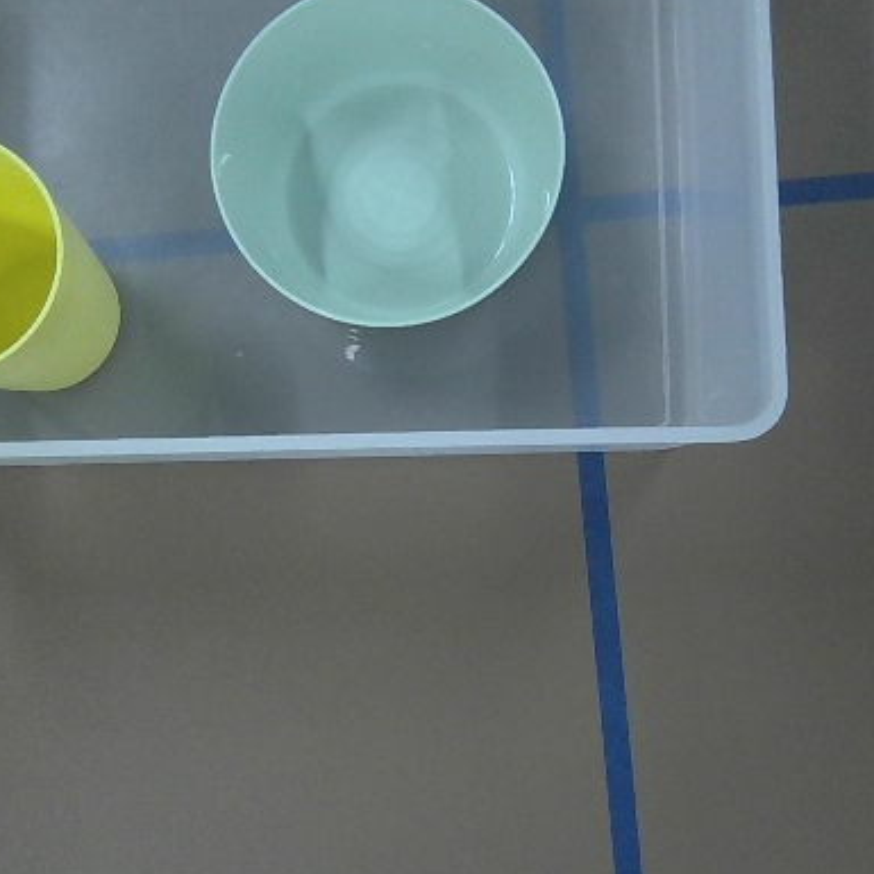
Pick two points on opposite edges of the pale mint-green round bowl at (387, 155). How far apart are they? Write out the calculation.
Real size: about 12.1 cm
Opposite edges: (263, 276), (512, 28)
Size in pixels = sqrt((512 - 263)^2 + (276 - 28)^2) = 351 px
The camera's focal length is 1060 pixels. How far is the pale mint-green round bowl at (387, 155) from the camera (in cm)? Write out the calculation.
Depth = focal length * real size / size in pixels = 1060 * 12.1 / 351 = 36.5 cm
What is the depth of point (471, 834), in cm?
39.3
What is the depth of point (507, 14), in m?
0.406
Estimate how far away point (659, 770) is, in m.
0.393
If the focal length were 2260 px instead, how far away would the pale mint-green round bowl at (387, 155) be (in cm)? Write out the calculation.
Depth = focal length * real size / size in pixels = 2260 * 12.1 / 351 = 77.9 cm
